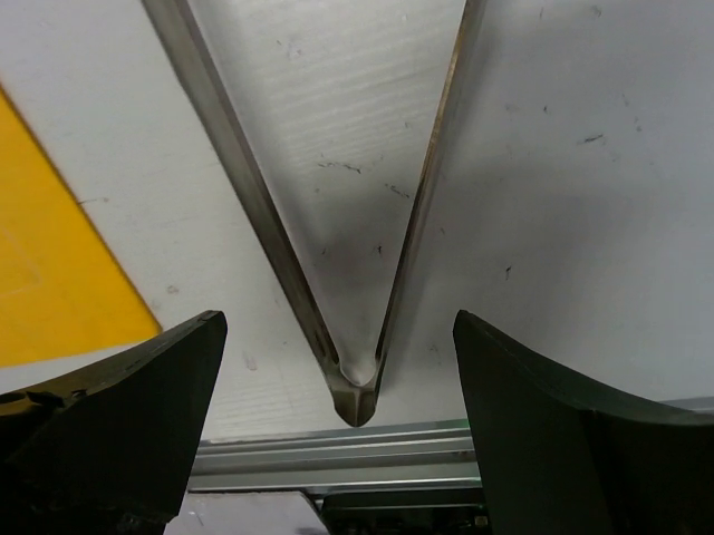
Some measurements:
Input: How far away from the viewer does the point at (11, 152) sit?
A) 17.2 centimeters B) 12.3 centimeters C) 8.8 centimeters D) 24.1 centimeters
Output: A)
Input: How far does the camera sit from the point at (648, 312)?
A) 17.3 centimeters B) 36.8 centimeters
Output: A)
Input: Tell me the distance from the camera to the point at (146, 120).
A) 15.9 centimeters B) 26.8 centimeters
Output: A)
Input: From the camera, how far is the point at (388, 130)?
A) 1.5 centimeters B) 6.9 centimeters C) 3.2 centimeters D) 14.9 centimeters
Output: D)
Input: Which one's nearer, the point at (318, 379) or the point at (437, 45)?
A) the point at (437, 45) B) the point at (318, 379)
Output: A)
Input: distance from the point at (437, 45) to the point at (687, 105)?
A) 19.1 centimeters B) 12.2 centimeters C) 7.8 centimeters D) 5.0 centimeters
Output: C)
